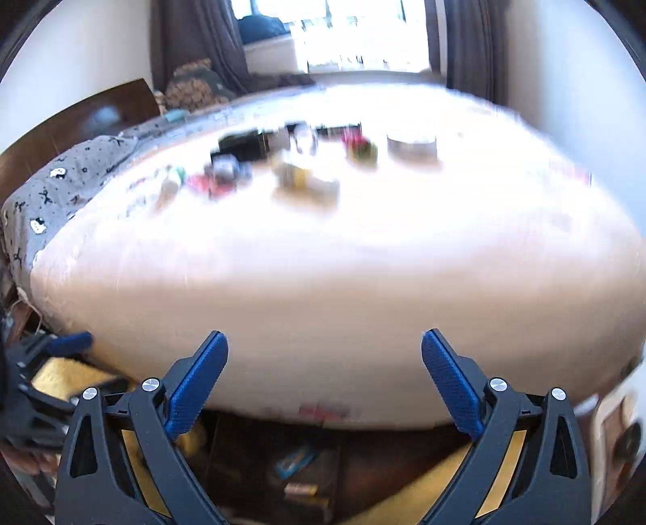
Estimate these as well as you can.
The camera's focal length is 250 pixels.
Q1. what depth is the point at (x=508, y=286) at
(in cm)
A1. around 12.9cm

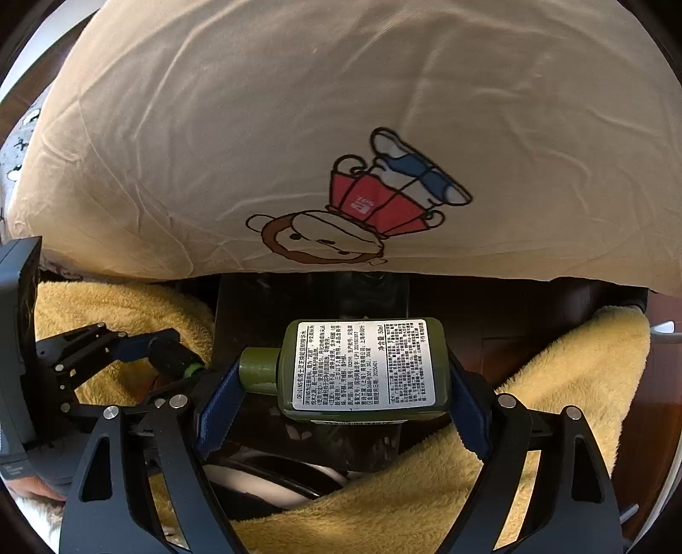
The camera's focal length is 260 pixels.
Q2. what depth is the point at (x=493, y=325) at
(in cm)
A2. around 29.6cm

